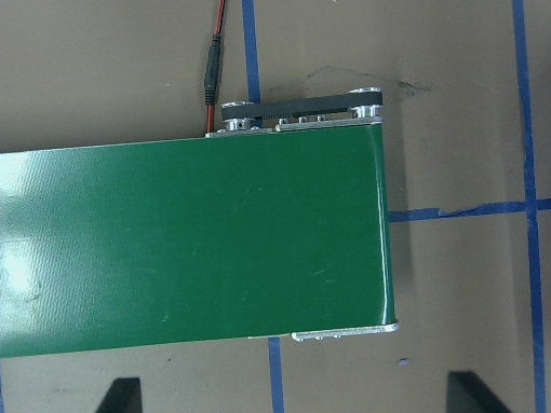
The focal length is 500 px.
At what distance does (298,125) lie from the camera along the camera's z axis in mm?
366

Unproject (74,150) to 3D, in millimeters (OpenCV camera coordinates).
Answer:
(-148, -41, 362)

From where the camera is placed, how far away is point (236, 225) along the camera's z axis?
0.373 metres

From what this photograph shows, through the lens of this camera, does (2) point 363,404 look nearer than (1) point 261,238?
No

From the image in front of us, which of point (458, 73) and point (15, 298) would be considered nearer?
point (15, 298)

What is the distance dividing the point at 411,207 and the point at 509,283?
0.113 m

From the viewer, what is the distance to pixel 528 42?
1.461 feet

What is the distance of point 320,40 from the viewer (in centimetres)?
43.2

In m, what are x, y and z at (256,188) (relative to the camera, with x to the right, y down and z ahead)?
(-0.014, -0.014, 0.372)

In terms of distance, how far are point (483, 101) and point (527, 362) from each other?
9.39 inches

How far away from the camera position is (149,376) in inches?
17.16

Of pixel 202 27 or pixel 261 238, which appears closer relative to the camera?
pixel 261 238

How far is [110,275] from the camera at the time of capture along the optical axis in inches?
14.52

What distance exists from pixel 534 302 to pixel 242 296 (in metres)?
0.271

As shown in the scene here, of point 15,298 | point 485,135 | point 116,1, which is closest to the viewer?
point 15,298

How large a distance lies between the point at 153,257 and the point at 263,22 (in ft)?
0.723

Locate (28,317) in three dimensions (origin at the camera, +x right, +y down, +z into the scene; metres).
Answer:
(-0.183, 0.083, 0.365)

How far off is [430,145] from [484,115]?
5.5 centimetres

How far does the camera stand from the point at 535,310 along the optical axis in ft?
1.504

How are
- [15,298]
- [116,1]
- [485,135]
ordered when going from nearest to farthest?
[15,298] < [116,1] < [485,135]

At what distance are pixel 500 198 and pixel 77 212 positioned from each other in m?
0.357

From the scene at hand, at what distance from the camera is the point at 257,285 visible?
376mm

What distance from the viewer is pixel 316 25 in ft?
1.414
